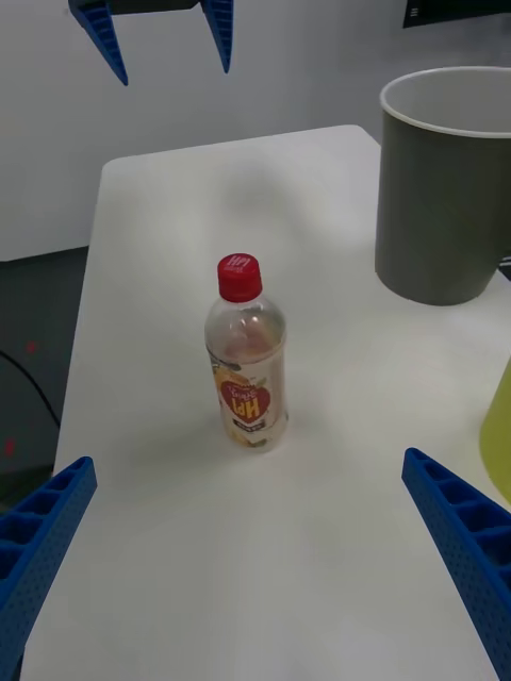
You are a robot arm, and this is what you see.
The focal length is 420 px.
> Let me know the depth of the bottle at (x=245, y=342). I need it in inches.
12.4 inches
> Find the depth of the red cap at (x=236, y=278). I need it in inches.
11.3 inches
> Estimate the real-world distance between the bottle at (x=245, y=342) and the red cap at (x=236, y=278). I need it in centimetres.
5.2 centimetres
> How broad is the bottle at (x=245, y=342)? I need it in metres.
0.058 metres
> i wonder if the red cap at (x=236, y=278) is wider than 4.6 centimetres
no
